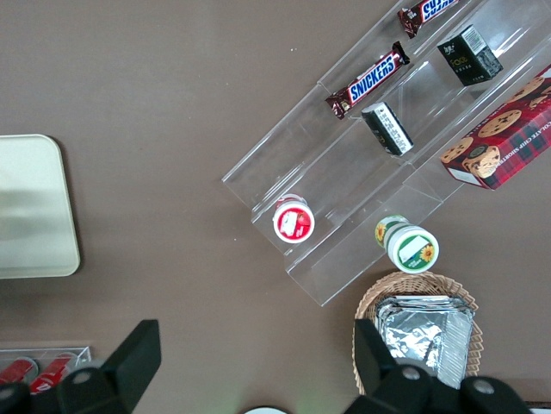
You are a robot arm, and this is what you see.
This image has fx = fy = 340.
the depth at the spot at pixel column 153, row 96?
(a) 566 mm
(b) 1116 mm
a
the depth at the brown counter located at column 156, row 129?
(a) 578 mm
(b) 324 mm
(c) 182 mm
a
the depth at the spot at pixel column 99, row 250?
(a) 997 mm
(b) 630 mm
b
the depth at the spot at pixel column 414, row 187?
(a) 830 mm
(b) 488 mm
b
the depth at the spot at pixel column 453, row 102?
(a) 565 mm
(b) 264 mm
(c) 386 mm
a
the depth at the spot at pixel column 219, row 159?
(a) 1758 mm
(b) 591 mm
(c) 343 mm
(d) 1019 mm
b
